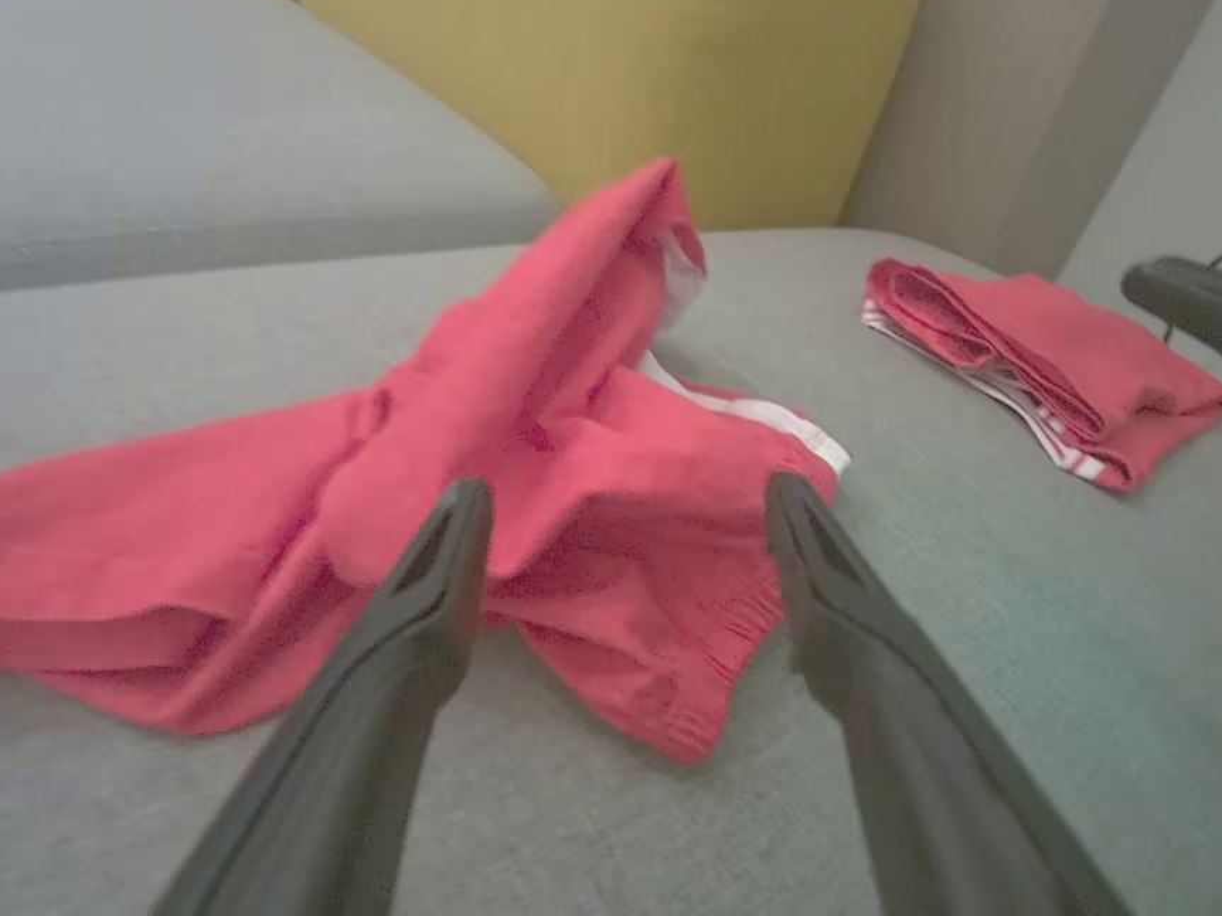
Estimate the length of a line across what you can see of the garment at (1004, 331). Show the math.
True size ≈ 17.8 cm
Opposite edges: (903, 262), (1174, 447)
Size in pixels = sqrt((1174 - 903)^2 + (447 - 262)^2) = 328 px
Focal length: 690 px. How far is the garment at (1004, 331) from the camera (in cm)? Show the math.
Distance from the camera = focal length * true size / size in pixels = 690 * 17.8 / 328 = 37.4 cm
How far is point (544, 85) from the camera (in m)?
0.705
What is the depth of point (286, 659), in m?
0.172
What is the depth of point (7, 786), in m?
0.146
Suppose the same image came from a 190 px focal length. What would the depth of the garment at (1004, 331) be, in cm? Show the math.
Distance from the camera = focal length * true size / size in pixels = 190 * 17.8 / 328 = 10.3 cm
